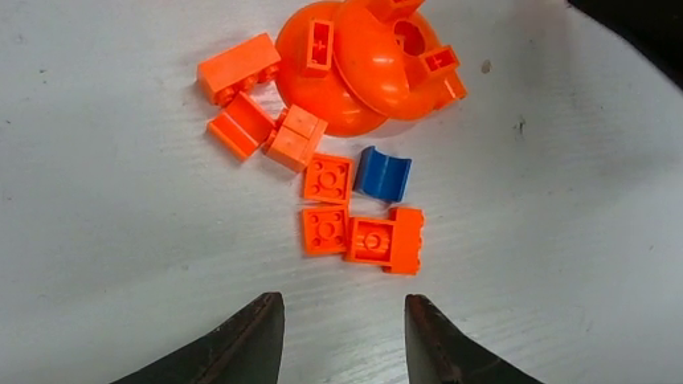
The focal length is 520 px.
**Question:** fingers to the small orange brick near (324, 221) how far
**Answer:** 3.8 centimeters

**Question:** fingers to the blue lego near (381, 175) how far
**Answer:** 5.3 centimeters

